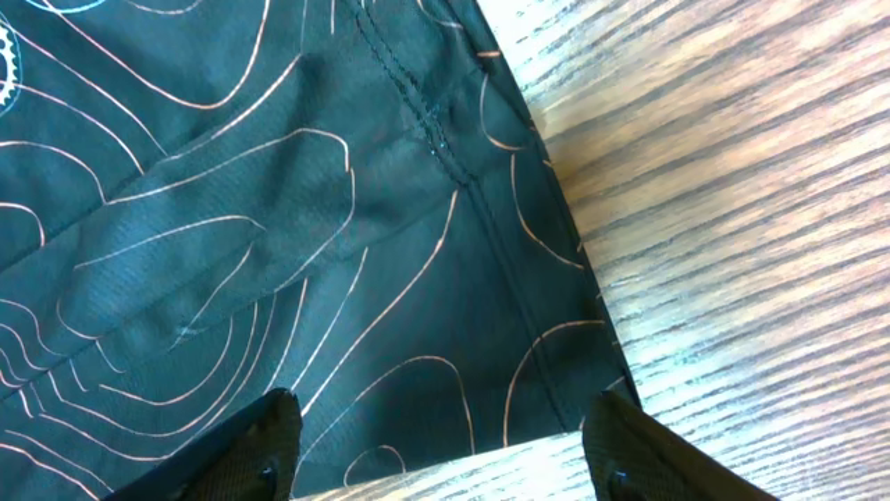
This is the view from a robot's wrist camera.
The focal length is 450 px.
### What's the sideways correction so the jaws line up with the fabric seen at x=285, y=221?
left 0.045 m

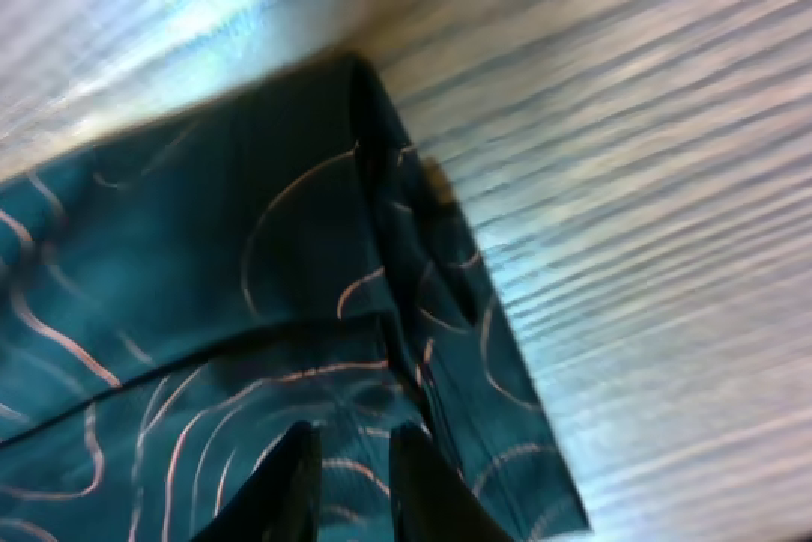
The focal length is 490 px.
### What's the sideways correction so the jaws line up with the fabric seen at x=215, y=285?
left 0.033 m

